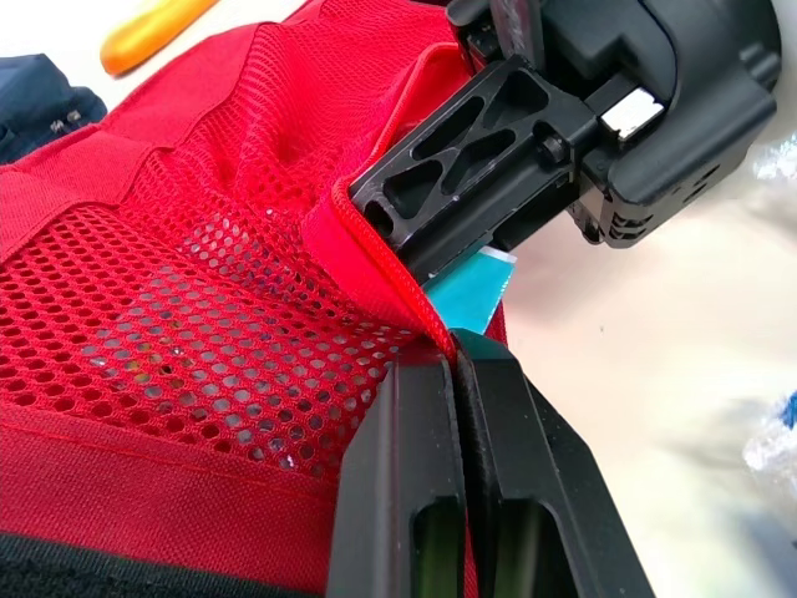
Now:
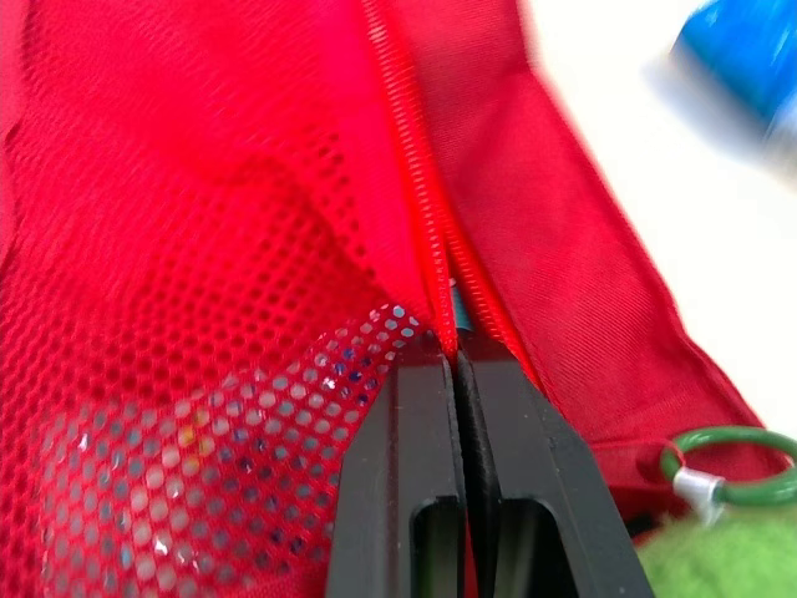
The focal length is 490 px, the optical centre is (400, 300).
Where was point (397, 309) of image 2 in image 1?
moved
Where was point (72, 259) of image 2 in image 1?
out of view
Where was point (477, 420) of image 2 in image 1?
on the gripper
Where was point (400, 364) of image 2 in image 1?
on the gripper
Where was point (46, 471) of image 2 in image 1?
out of view
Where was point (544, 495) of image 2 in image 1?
on the gripper
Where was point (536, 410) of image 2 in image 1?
on the gripper
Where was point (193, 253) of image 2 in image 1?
out of view
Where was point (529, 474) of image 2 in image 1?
on the gripper
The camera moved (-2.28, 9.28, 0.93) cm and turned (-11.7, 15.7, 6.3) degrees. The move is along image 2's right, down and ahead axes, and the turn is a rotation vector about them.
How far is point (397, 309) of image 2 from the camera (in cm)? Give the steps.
Match in image 1: it moved, so can't triangulate
Depth ≈ 10.4 cm
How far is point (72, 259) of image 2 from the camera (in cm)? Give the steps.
Match in image 1: out of view, so can't triangulate
Depth ≈ 13.4 cm
